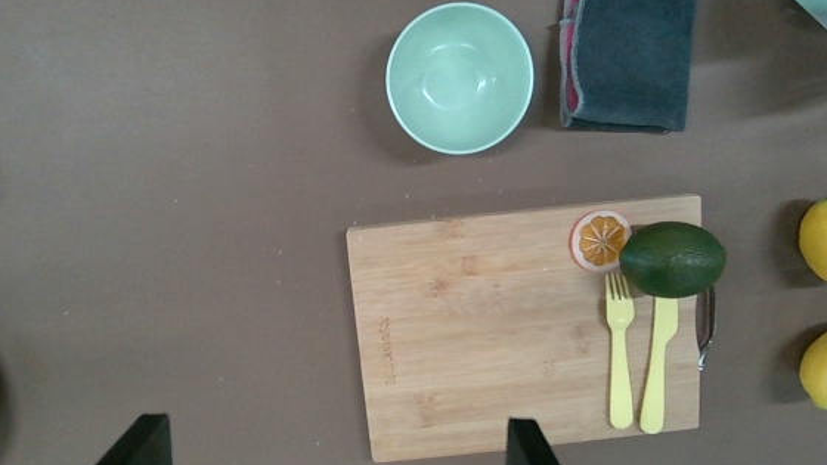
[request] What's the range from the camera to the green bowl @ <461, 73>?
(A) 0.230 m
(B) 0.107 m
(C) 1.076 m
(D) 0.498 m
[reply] D
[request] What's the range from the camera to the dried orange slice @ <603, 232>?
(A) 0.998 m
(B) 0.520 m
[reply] B
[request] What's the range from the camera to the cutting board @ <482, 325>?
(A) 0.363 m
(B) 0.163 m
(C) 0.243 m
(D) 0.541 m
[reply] D
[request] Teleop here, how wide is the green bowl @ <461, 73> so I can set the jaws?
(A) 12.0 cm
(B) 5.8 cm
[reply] A
